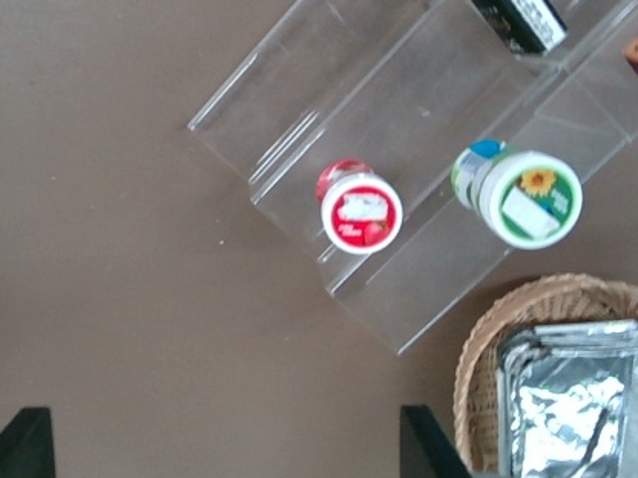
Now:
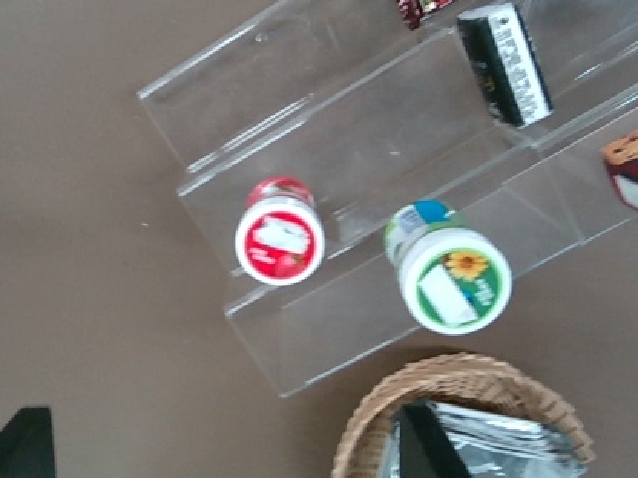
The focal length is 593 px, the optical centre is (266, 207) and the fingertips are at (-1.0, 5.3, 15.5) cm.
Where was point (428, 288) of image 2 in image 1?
[511, 211]
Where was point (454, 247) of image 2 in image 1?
[523, 169]
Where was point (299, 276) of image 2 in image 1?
[388, 238]
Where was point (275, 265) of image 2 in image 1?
[363, 236]
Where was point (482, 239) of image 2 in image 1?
[544, 156]
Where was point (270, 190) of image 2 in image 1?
[336, 174]
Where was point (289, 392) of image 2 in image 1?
[403, 347]
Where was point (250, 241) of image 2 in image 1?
[337, 220]
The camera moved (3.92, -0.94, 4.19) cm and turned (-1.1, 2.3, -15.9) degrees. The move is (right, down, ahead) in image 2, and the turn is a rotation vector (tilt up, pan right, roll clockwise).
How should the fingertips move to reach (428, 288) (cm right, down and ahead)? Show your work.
In image 1: (511, 211)
Lens distortion: small
Corrected for the turn = (511, 211) rotated by (1.1, -2.3, 15.9) degrees = (475, 262)
Parallax in x = 475 - 428 = 47 px
Pixels from centre = 475 - 266 = 209 px
Depth = (focal length × move right - pixels from centre × move ahead) / parallax = (593 × 3.92 - 209 × 4.19) / 47 = (2324.56 - 875.71) / 47 = 1448.85 / 47 = 30.8 cm
Right of the camera = (x - centre x) × depth / focal length = (428 - 266) × 30.8 / 593 = 8.4 cm
Down from the camera = (y - centre y) × depth / focal length = (288 - 207) × 30.8 / 593 = 4.2 cm
Offset = (right, down, depth) - fingertips = (8.4, 4.2, 30.8) - (-1.0, 5.3, 15.5) = (9.4, -1.1, 15.3) cm
Is that point where the fingertips would close? no
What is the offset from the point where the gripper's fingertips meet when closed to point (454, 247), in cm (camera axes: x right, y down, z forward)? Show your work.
In image 1: (523, 169)
Lens distortion: small
Corrected for the turn = (523, 169) rotated by (1.1, -2.3, 15.9) degrees = (498, 226)
Parallax in x = 498 - 454 = 44 px
Pixels from centre = 498 - 266 = 232 px
Depth = (focal length × move right - pixels from centre × move ahead) / parallax = (593 × 3.92 - 232 × 4.19) / 44 = (2324.56 - 972.08) / 44 = 1352.48 / 44 = 30.7 cm
Right of the camera = (x - centre x) × depth / focal length = (454 - 266) × 30.7 / 593 = 9.7 cm
Down from the camera = (y - centre y) × depth / focal length = (247 - 207) × 30.7 / 593 = 2.1 cm
Offset = (right, down, depth) - fingertips = (9.7, 2.1, 30.7) - (-1.0, 5.3, 15.5) = (10.7, -3.2, 15.2) cm
Is that point where the fingertips would close? no
